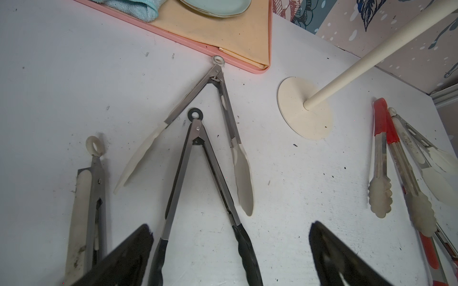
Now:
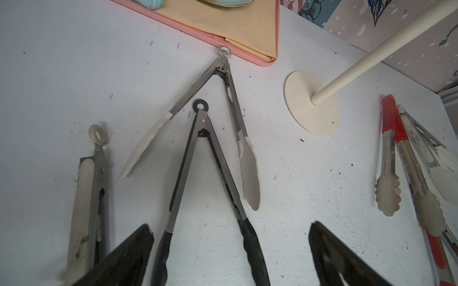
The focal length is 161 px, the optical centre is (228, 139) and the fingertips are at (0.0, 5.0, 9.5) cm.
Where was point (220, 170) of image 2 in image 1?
[214, 176]
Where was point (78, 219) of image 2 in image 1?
[76, 230]
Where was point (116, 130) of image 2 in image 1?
[113, 141]
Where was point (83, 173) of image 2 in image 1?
[81, 184]
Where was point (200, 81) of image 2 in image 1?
[195, 90]
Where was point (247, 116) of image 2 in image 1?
[240, 123]
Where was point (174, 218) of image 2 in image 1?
[170, 226]
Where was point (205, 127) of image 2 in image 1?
[200, 136]
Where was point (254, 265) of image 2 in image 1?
[249, 269]
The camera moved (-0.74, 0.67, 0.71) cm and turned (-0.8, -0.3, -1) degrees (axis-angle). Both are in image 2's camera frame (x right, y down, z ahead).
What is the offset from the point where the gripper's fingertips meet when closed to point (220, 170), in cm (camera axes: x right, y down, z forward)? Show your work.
Same point in image 1: (214, 176)
Lens distortion: small
Corrected for the turn = (214, 176) rotated by (0.8, 0.3, 1) degrees = (214, 173)
Shift in x = 214 − 220 = -6 px, too small to triangulate
Depth by eye ≈ 21.7 cm
Right of the camera ≈ -1.0 cm
Down from the camera ≈ 3.8 cm
From the fingertips = (right, down, depth) − fingertips = (-1.0, 3.8, 21.7) − (0.0, 5.0, 9.5) = (-1.0, -1.2, 12.2) cm
Would the fingertips close on that exact spot? no
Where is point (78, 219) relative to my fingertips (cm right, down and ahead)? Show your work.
Same point in image 1: (76, 230)
Lens distortion: small
Corrected for the turn = (76, 230) rotated by (0.8, 0.3, 1) degrees = (77, 224)
Shift in y = 224 − 219 = 5 px, too small to triangulate
Depth by eye ≈ 13.9 cm
Right of the camera ≈ -13.0 cm
Down from the camera ≈ 6.5 cm
From the fingertips = (right, down, depth) − fingertips = (-13.0, 6.5, 13.9) − (0.0, 5.0, 9.5) = (-13.0, 1.5, 4.4) cm
Would the fingertips close on that exact spot? no
